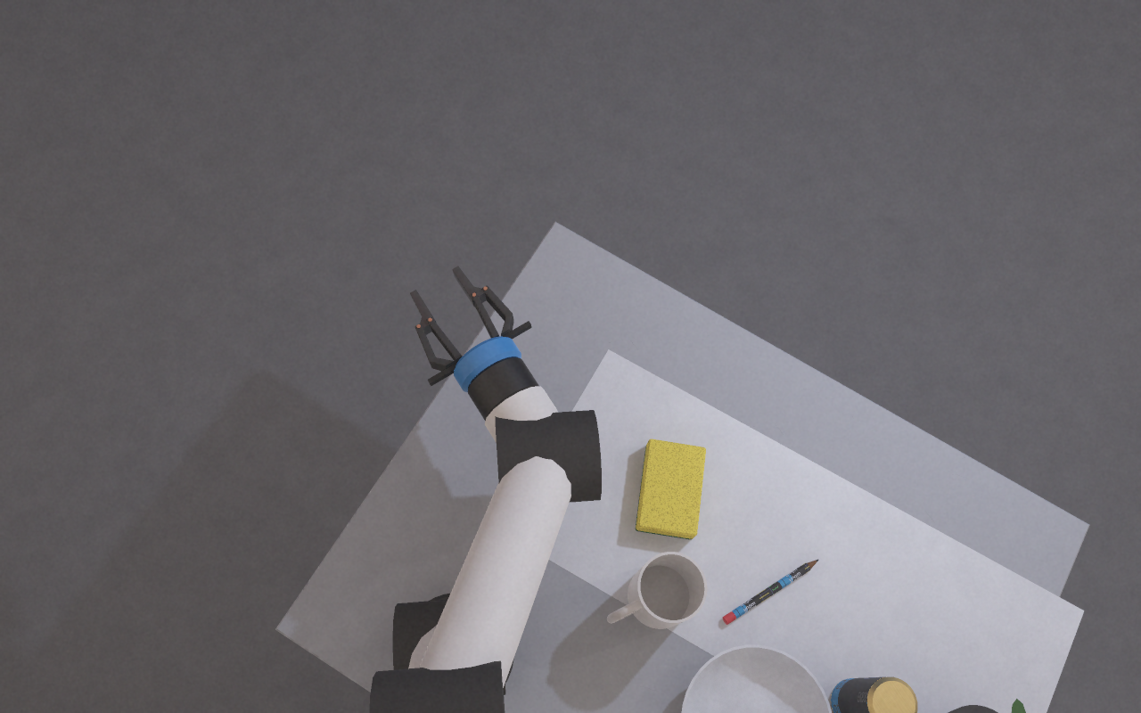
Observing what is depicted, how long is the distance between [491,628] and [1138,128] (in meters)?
2.046

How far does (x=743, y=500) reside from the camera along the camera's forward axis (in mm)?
1204

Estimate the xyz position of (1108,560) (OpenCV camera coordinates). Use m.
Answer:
(1.036, 0.392, 1.875)

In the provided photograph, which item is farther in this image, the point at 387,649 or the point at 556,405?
the point at 556,405

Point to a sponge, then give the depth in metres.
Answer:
(670, 489), 1.172 metres

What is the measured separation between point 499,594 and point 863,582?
51.1 centimetres

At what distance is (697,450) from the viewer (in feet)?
3.903

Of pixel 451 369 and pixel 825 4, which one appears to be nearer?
pixel 451 369

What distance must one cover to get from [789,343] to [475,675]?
1.315 meters

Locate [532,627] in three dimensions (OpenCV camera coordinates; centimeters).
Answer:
(-4.4, 31.8, 114.3)

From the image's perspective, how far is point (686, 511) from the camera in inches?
45.86

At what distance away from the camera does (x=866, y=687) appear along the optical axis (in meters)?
1.029

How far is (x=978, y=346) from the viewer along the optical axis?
2008 millimetres

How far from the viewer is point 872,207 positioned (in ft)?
6.895

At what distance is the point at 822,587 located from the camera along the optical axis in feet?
3.852

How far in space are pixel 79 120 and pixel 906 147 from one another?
70.47 inches

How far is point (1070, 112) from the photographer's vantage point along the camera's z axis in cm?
220.6
